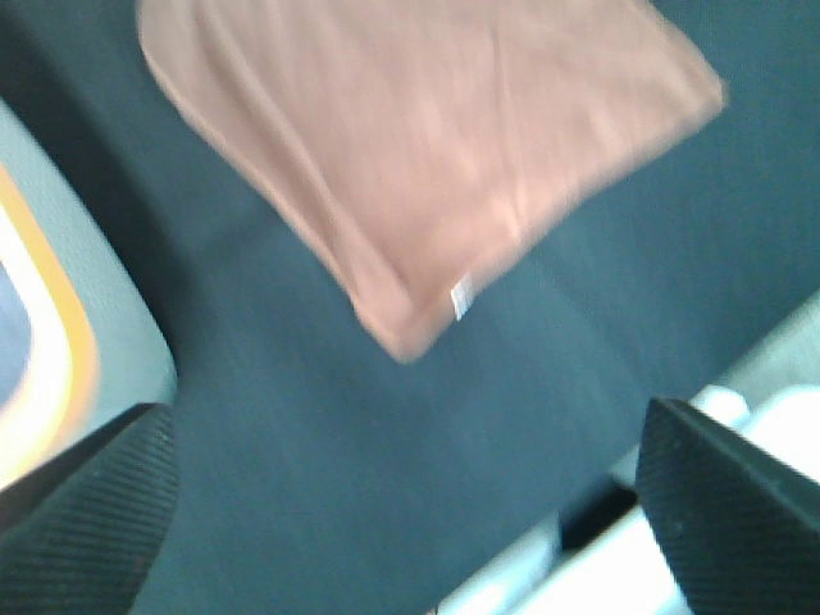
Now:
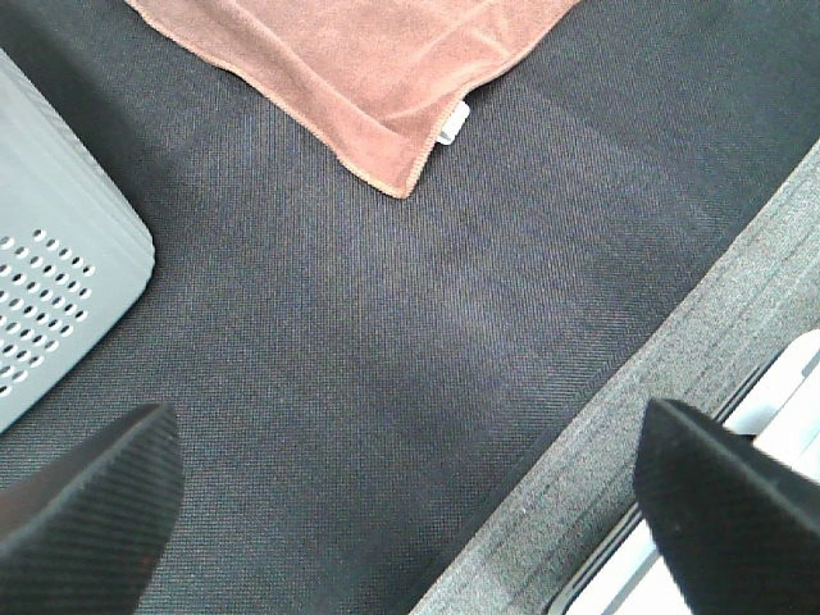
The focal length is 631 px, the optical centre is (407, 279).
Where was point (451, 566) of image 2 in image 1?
out of view
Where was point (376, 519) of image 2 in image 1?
out of view
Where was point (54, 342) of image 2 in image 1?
hidden
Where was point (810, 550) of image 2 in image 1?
on the gripper
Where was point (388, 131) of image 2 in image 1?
[399, 286]
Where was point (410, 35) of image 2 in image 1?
[434, 182]
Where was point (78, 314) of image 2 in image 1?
hidden
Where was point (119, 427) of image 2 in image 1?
on the gripper
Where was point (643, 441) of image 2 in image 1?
on the gripper
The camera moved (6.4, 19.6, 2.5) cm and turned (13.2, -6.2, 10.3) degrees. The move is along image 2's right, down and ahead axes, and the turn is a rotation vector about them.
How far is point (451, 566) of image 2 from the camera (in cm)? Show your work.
Same point in image 1: out of view, so can't triangulate
Estimated depth: about 30.6 cm
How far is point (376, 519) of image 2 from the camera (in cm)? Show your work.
Same point in image 1: out of view, so can't triangulate
Estimated depth: about 31.8 cm
